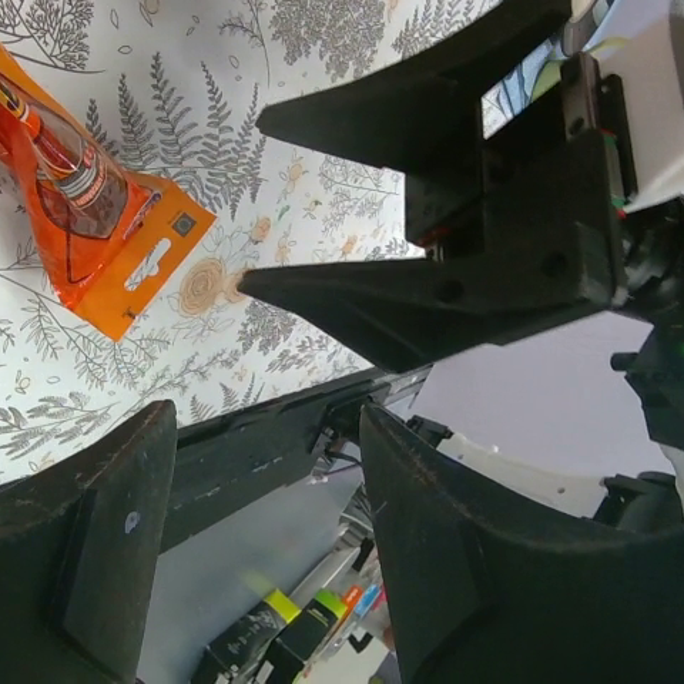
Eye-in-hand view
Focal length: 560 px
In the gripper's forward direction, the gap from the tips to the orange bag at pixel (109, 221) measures 0.085 metres.
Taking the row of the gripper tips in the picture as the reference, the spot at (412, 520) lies below it.
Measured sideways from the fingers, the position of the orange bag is 0.059 metres to the left.
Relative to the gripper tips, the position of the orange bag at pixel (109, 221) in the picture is higher.
